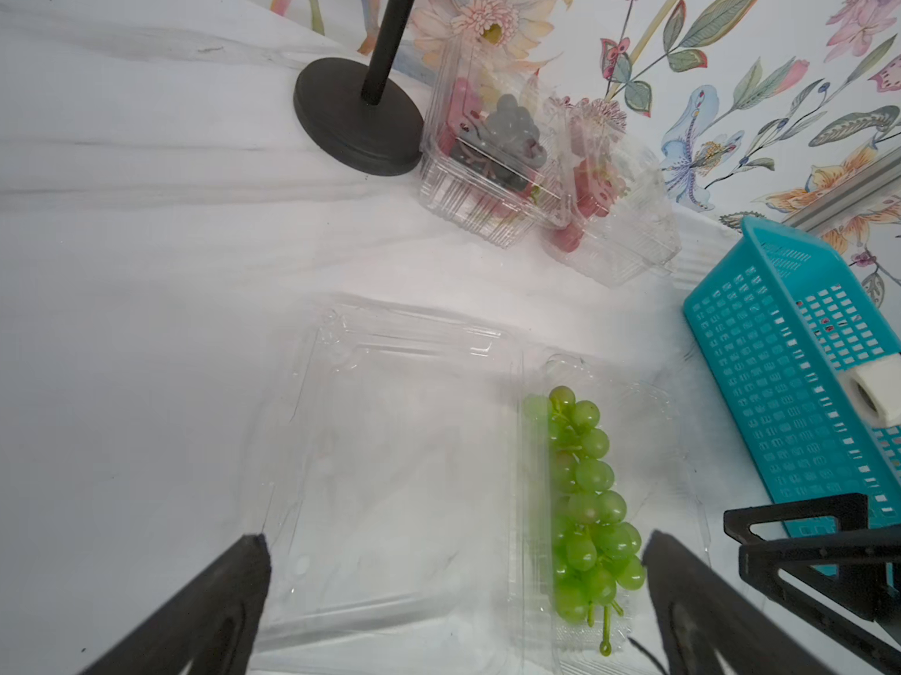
left or right from the jaws to the black stand @ x=357, y=114: left
sideways offset of the teal perforated basket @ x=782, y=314 from fingertips: right: 29.6 cm
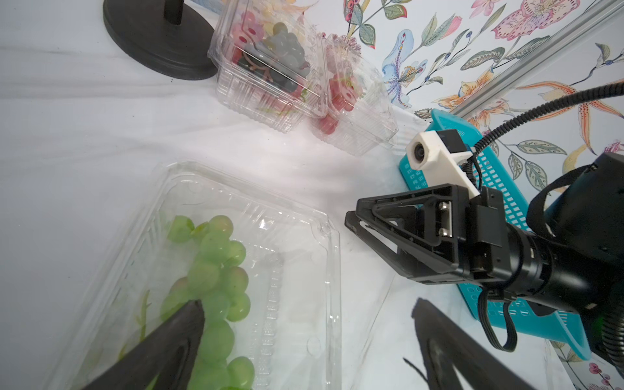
left or right from the jaws to the black stand @ x=159, y=30: left
sideways offset of the teal perforated basket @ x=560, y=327 from fingertips: right: 29.0 cm
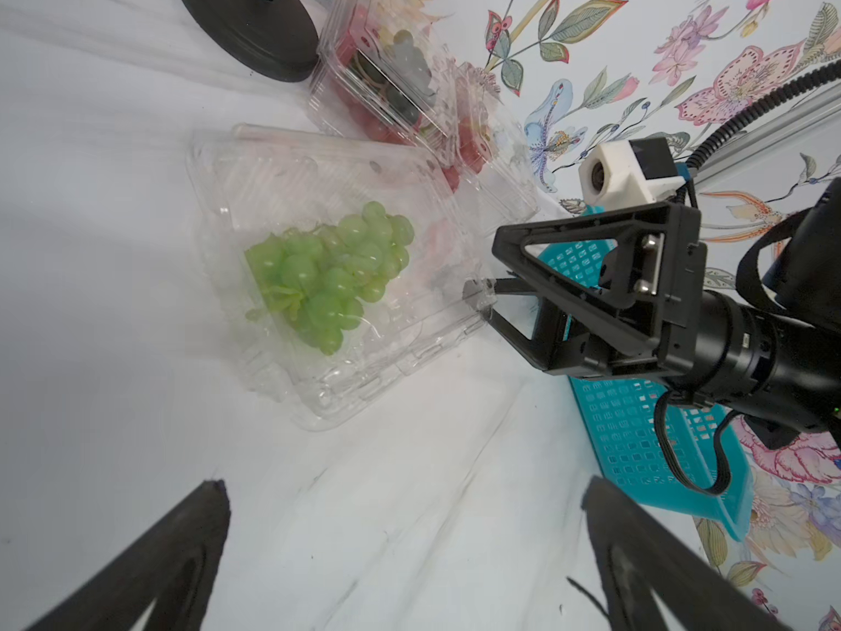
left or right from the jaws to the black stand @ x=250, y=12: left
sideways offset of the teal perforated basket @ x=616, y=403 from fingertips: right: 22.5 cm
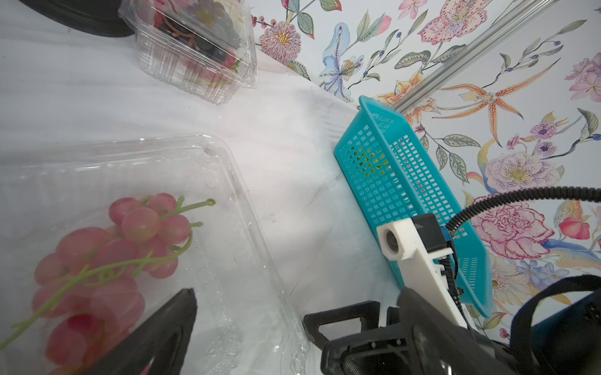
left or right from the jaws to the teal perforated basket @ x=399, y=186: right
sideways offset of the black round-based stand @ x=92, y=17 from fingertips: left: 19.7 cm
